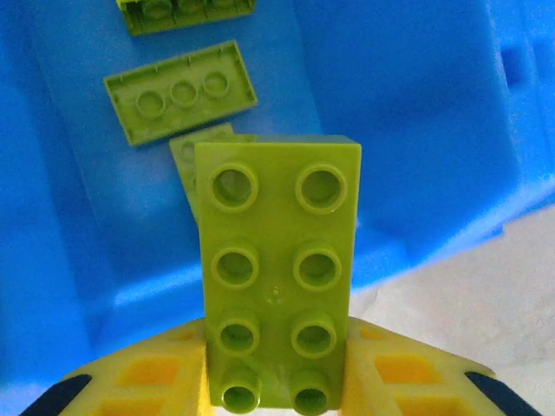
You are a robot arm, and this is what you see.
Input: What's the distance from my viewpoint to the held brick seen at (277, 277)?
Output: 0.074 m
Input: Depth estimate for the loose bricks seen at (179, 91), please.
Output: 0.160 m
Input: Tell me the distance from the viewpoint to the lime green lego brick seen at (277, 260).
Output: 0.073 m
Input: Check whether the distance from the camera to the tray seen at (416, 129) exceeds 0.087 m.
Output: yes
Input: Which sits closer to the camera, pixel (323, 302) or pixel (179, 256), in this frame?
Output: pixel (323, 302)
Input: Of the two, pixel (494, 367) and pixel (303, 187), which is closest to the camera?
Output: pixel (303, 187)
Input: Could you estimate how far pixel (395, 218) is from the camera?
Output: 0.147 m
